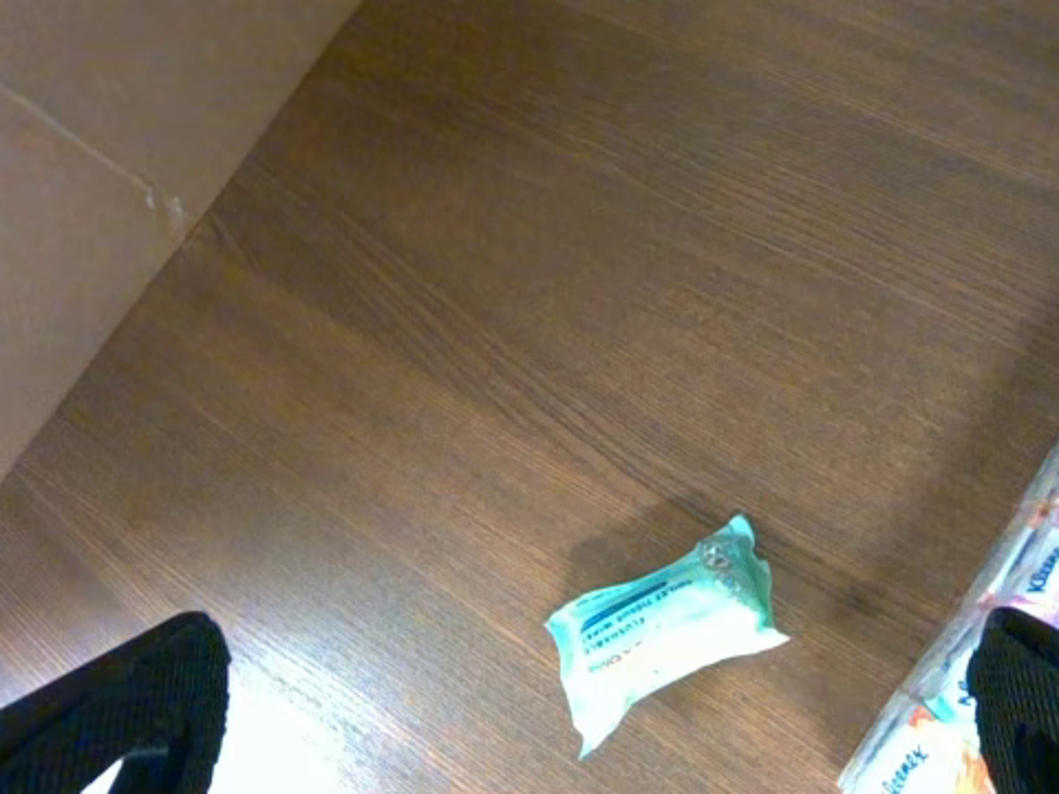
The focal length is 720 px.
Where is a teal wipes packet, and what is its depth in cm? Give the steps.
Position in the image: (654, 627)
Edge pixels: (564, 685), (770, 580)
Size in the image = √((770 - 564)² + (685 - 580)²) = 231 px
Real size ≈ 11.3 cm
Distance = focal length × real size / size in the image = 720 × 11.3 / 231 = 35.2 cm
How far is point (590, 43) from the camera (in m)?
0.500
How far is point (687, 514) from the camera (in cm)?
39.5
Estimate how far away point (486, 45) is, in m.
0.517
